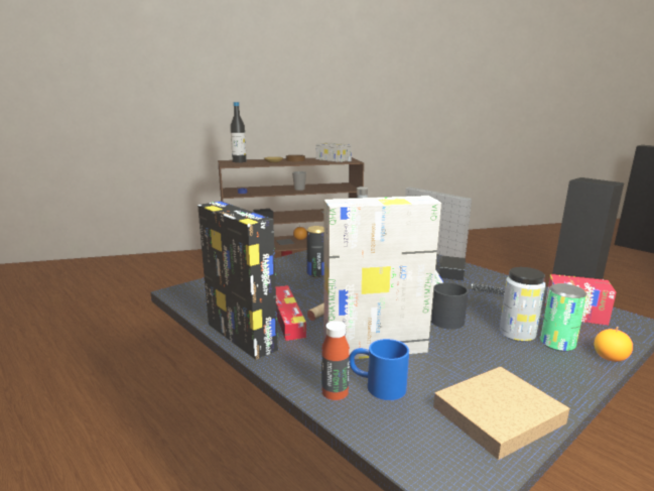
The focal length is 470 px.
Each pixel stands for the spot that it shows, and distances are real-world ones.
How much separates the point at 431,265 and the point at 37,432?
1535 millimetres

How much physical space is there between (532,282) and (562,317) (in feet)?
0.28

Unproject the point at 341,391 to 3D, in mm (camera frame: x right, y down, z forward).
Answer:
(23, 242, 765)

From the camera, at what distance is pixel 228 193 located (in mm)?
2461

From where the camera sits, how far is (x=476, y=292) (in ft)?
3.90

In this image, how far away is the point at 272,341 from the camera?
90.1 centimetres

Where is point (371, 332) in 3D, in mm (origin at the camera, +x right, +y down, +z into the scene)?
(83, 164, 875)

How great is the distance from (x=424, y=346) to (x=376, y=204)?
306 millimetres

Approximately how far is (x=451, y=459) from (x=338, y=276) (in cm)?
34.2

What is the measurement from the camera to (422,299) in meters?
0.87

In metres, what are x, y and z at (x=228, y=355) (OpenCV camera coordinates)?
(-0.195, 0.217, 0.911)

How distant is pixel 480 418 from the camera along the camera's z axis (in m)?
0.68

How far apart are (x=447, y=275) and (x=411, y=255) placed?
0.47 m

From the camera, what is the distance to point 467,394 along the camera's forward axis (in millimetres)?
737

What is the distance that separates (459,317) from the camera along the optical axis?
3.272 feet

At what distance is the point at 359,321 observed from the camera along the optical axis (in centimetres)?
86.3

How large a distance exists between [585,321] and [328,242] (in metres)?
0.64

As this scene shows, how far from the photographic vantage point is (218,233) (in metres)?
0.89
